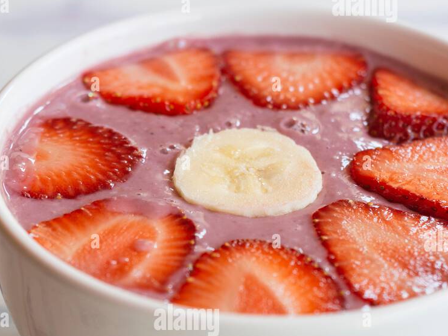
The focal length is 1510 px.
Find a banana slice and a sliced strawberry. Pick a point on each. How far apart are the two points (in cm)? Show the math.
Banana slice: at (247, 173), depth ≈ 31.5 cm
Sliced strawberry: at (258, 281), depth ≈ 28.5 cm
Offset in the image plane ≈ 2.4 cm
Depth offset = 31.5 - 28.5 = 3.0 cm
Straight-line distance = √(offset in the image plane² + depth offset²) = √(2.4² + 3.0²) = 3.8 cm
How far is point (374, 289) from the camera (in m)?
0.29
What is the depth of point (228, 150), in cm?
32.2
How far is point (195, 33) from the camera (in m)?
0.36
